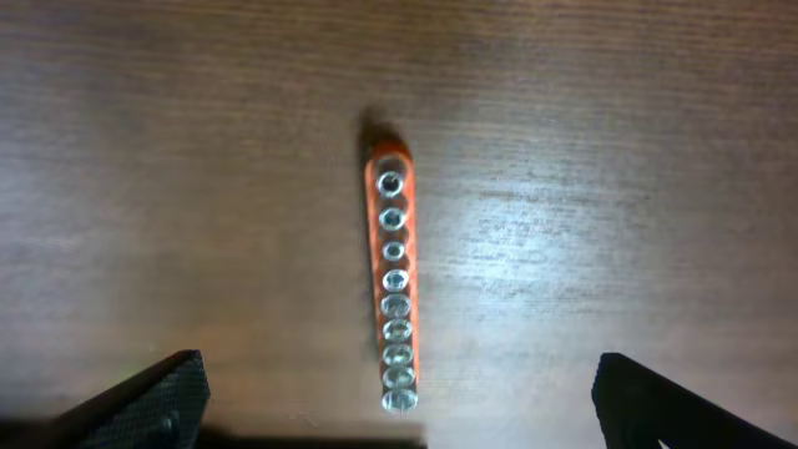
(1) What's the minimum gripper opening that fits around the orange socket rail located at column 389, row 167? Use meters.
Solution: ~0.017 meters.
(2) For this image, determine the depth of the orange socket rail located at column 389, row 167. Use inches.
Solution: ~5.2 inches.
